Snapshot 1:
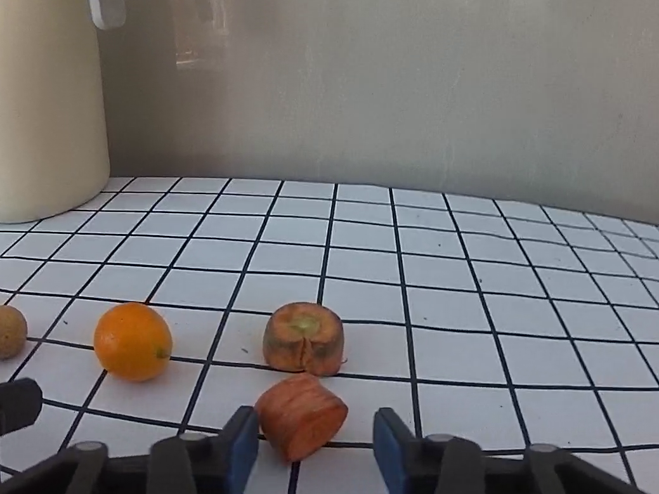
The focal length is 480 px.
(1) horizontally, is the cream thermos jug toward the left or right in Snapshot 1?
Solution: left
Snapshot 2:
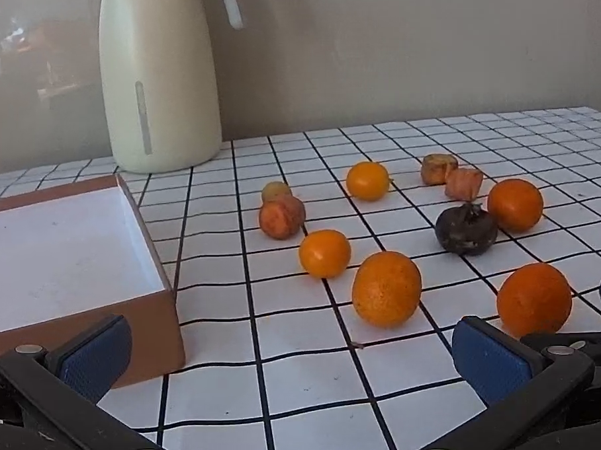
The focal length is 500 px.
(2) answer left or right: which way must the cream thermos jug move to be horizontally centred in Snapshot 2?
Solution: right
